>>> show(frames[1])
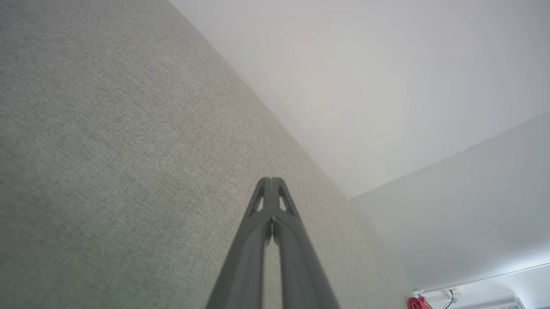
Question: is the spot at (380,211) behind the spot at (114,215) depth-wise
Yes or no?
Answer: Yes.

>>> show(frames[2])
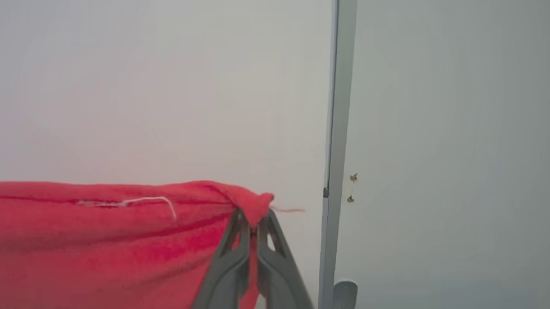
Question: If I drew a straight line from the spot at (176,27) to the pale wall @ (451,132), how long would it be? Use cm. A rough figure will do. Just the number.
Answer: 46

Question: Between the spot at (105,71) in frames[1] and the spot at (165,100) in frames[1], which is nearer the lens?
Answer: spot at (105,71) in frames[1]

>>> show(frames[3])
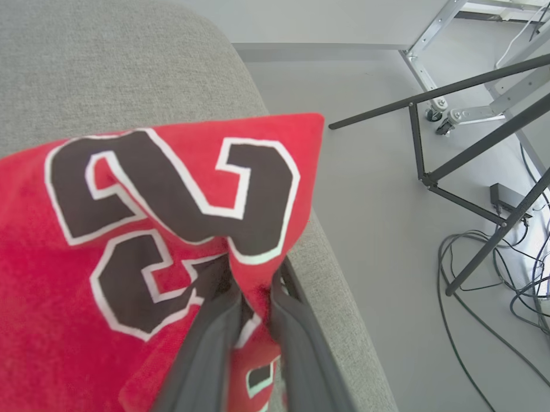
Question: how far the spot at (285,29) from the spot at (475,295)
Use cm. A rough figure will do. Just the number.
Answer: 75

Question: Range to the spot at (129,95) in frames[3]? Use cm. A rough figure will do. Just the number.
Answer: 21

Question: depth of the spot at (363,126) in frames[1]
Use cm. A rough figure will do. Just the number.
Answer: 66

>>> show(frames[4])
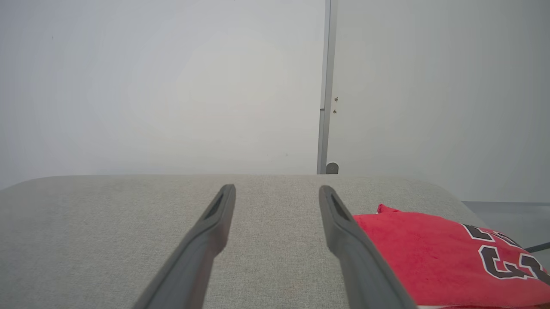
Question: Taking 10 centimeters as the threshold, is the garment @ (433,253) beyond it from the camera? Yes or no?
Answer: Yes.

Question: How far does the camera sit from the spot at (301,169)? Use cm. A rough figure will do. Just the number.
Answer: 73

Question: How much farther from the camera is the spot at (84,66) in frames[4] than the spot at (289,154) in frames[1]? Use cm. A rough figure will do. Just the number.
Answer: 23

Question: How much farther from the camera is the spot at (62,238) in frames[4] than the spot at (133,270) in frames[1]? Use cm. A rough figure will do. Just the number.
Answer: 18

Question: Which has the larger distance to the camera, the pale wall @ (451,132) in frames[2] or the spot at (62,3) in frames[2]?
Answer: pale wall @ (451,132) in frames[2]

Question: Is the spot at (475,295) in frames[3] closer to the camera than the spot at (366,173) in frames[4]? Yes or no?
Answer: Yes.

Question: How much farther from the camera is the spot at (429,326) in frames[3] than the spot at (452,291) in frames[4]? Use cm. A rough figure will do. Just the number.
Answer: 39

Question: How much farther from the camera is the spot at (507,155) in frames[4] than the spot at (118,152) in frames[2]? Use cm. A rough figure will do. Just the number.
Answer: 32

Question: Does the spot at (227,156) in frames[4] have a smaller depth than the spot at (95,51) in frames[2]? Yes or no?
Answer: No.

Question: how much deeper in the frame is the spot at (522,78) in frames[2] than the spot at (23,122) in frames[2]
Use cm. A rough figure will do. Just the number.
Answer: 9

